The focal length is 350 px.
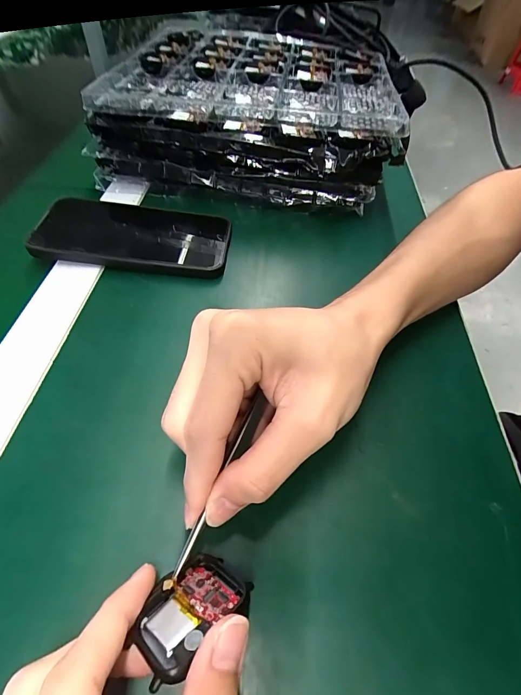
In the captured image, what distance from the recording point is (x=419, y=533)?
186 mm

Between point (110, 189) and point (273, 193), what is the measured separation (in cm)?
17.4

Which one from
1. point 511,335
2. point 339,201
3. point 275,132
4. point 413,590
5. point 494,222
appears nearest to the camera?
point 413,590

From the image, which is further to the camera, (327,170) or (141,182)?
(141,182)

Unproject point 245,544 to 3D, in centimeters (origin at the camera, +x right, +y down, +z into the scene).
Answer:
(-0.8, 10.2, 18.2)

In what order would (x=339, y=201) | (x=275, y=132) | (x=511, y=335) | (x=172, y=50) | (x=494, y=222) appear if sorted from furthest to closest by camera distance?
(x=511, y=335), (x=172, y=50), (x=339, y=201), (x=275, y=132), (x=494, y=222)

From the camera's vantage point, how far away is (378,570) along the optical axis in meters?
0.177

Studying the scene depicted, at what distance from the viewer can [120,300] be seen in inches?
10.73

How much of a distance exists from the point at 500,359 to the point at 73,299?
1.272 metres

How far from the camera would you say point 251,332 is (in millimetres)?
155

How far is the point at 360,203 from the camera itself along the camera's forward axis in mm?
344

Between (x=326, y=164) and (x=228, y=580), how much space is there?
31.7cm

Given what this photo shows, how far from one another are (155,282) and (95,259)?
0.052 metres

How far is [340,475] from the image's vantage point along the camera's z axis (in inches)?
8.04

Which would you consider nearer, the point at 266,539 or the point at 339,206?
the point at 266,539

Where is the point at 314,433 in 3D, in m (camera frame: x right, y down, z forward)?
(0.024, 0.038, 0.157)

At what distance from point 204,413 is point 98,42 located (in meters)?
1.519

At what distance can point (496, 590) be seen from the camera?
6.77 inches

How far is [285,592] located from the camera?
17.0 centimetres

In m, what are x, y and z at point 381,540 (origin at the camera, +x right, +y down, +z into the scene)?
(0.064, 0.102, 0.185)

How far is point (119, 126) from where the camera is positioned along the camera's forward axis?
1.056 ft

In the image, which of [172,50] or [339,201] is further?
[172,50]

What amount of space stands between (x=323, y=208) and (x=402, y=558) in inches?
11.70
